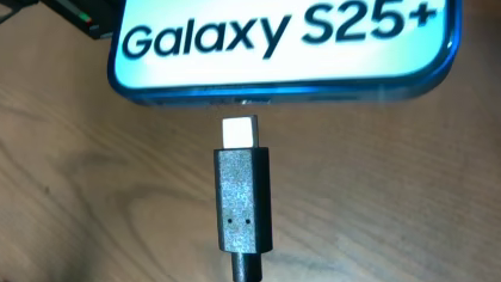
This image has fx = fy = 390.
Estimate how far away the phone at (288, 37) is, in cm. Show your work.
Real size ≈ 7.2 cm
Edges: (113, 37), (459, 37)
Apparent size = 459 - 113 = 346 px
Depth = focal length × real size / apparent size = 390 × 7.2 / 346 = 8.1 cm
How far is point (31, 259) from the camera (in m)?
0.419
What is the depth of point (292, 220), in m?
0.276
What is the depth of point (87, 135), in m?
0.395
